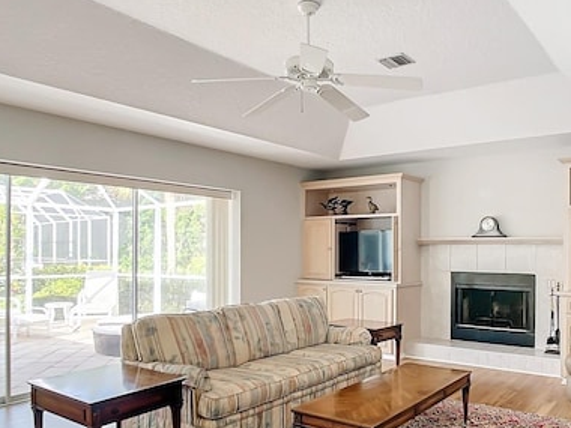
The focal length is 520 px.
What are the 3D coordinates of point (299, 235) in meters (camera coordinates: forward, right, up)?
(7.27, 0.22, -0.30)

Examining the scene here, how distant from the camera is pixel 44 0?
337cm

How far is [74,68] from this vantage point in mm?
3899

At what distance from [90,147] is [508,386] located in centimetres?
456

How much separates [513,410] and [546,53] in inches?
114

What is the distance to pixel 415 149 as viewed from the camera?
5.93 metres

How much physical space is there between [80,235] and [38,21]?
2.31 m

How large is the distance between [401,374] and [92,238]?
131 inches

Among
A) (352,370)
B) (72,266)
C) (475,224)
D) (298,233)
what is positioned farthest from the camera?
(298,233)

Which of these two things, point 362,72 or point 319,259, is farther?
point 319,259

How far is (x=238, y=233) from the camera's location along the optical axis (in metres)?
6.42

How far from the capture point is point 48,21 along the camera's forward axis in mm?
3499

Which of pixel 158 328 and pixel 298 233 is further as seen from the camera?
pixel 298 233

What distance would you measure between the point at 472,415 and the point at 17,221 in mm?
4199

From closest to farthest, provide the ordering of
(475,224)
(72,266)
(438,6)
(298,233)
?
(438,6)
(72,266)
(475,224)
(298,233)

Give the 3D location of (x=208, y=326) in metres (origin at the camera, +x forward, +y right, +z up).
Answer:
(3.91, -0.56, -0.84)

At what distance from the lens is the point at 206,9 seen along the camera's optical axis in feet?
11.4

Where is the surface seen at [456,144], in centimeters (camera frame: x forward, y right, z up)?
(557, 188, 76)

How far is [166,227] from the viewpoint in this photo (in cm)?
591

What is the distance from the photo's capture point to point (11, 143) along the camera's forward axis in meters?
4.54

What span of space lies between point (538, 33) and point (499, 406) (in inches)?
116

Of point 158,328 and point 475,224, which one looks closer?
point 158,328

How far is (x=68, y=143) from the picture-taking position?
4.88m
